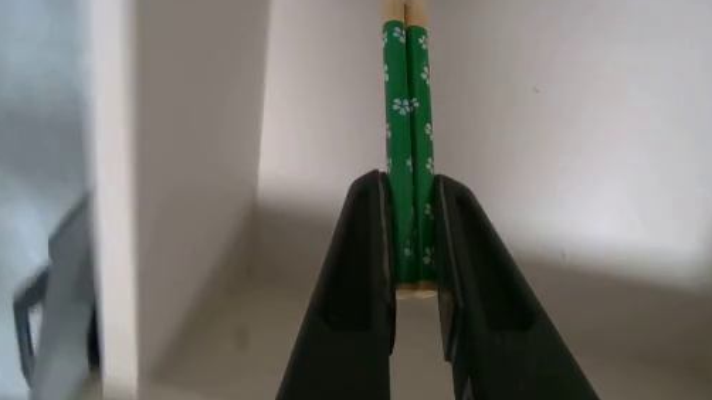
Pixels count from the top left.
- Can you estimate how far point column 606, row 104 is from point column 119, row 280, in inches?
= 12.0
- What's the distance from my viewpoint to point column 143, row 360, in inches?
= 10.1
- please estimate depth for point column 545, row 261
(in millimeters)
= 329
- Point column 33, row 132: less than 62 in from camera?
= yes
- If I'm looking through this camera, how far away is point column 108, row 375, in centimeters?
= 25.5
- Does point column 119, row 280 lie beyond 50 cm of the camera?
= no
